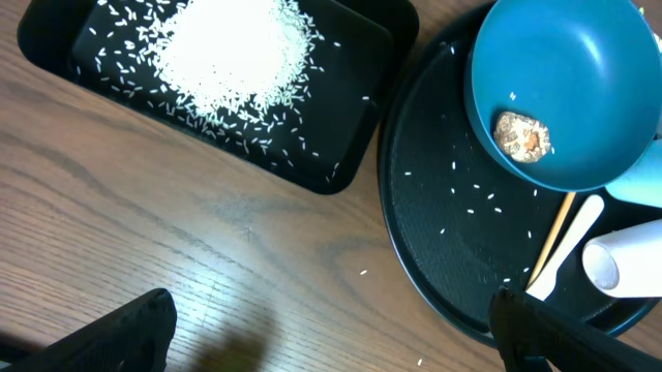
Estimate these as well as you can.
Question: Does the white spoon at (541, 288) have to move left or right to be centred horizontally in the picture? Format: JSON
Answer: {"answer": "left"}

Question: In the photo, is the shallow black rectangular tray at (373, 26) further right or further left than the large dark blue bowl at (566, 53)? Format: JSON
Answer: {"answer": "left"}

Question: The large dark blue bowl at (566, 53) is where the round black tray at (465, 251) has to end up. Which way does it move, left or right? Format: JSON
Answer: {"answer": "right"}

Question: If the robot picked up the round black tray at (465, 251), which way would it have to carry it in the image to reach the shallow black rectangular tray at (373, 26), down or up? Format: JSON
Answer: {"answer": "up"}

